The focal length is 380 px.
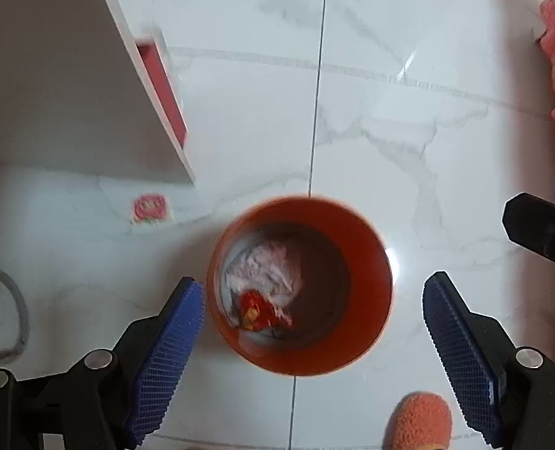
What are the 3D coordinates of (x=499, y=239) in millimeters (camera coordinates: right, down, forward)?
(488, 40, 740)

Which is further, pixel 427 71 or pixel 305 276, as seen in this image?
pixel 427 71

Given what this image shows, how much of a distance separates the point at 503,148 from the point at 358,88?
0.38 metres

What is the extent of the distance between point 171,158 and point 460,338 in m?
0.53

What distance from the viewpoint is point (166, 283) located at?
2.236 feet

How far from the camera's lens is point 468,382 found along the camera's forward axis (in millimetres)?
78

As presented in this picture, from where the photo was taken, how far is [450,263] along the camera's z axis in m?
0.72

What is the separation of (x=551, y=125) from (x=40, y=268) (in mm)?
1268

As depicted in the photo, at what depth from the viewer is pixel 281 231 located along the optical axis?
2.187ft

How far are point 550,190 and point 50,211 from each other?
1147 mm

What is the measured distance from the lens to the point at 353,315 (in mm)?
583

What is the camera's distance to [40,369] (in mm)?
631

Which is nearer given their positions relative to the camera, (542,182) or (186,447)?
(186,447)

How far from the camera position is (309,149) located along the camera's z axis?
73.9 cm

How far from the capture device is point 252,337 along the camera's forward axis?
64.4cm

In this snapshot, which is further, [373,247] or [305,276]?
[305,276]

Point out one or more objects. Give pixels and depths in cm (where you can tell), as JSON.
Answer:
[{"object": "small red-and-yellow packet", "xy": [151, 210], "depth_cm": 70.0}, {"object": "white cabinet", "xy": [2, 13]}, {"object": "white marble floor", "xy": [374, 26], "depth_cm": 80.1}, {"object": "red wrapper", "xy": [260, 310], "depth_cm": 62.7}, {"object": "orange bin", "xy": [299, 287], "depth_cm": 65.5}]

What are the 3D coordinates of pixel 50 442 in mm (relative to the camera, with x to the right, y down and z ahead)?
(-477, 458, 591)
